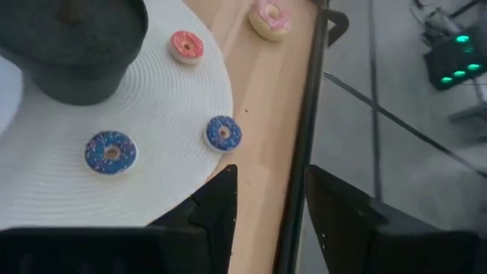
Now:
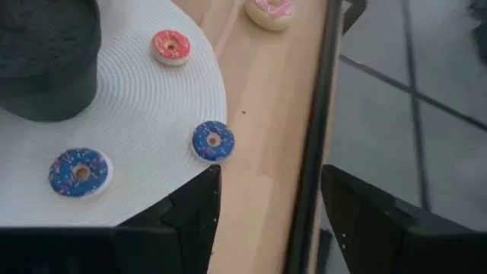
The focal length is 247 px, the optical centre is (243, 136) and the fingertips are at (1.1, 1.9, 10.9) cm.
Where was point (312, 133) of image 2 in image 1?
[302, 133]
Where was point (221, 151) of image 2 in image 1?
[231, 142]
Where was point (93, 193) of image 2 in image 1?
[123, 172]
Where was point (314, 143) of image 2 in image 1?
[304, 142]
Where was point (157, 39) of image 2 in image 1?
[176, 38]
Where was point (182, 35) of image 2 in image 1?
[197, 37]
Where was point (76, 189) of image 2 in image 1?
[110, 167]
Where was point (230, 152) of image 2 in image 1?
[238, 144]
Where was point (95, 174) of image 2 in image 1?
[126, 155]
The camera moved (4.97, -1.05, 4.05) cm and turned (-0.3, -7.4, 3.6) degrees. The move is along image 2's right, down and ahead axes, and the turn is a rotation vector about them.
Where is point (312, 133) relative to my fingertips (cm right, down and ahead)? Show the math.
Same point in image 1: (302, 133)
Lens distortion: small
With the camera's turn undone = (302, 133) rotated by (0.3, 7.4, -3.6) degrees = (337, 127)
Disparity in x = 337 - 312 = 25 px
Pixels from centre = 337 - 243 = 94 px
Depth = (focal length * move right - pixels from centre * move ahead) / disparity = (247 * 4.97 - 94 * 4.05) / 25 = (1227.59 - 380.7) / 25 = 846.89 / 25 = 33.9 cm
Right of the camera = (x - centre x) * depth / focal length = (312 - 243) * 33.9 / 247 = 9.5 cm
Down from the camera = (y - centre y) * depth / focal length = (133 - 136) * 33.9 / 247 = -0.4 cm
Offset = (right, down, depth) - fingertips = (9.5, -0.4, 33.9) - (1.1, 1.9, 10.9) = (8.4, -2.3, 23.0) cm
Is that point where the fingertips would close? no
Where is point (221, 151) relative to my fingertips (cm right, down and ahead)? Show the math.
Same point in image 1: (231, 142)
Lens distortion: small
With the camera's turn undone = (231, 142) rotated by (0.3, 7.4, -3.6) degrees = (263, 140)
Disparity in x = 263 - 221 = 42 px
Pixels from centre = 263 - 243 = 20 px
Depth = (focal length * move right - pixels from centre * move ahead) / disparity = (247 * 4.97 - 20 * 4.05) / 42 = (1227.59 - 81) / 42 = 1146.59 / 42 = 27.3 cm
Right of the camera = (x - centre x) * depth / focal length = (221 - 243) * 27.3 / 247 = -2.4 cm
Down from the camera = (y - centre y) * depth / focal length = (151 - 136) * 27.3 / 247 = 1.7 cm
Offset = (right, down, depth) - fingertips = (-2.4, 1.7, 27.3) - (1.1, 1.9, 10.9) = (-3.5, -0.2, 16.4) cm
Is that point where the fingertips would close? no
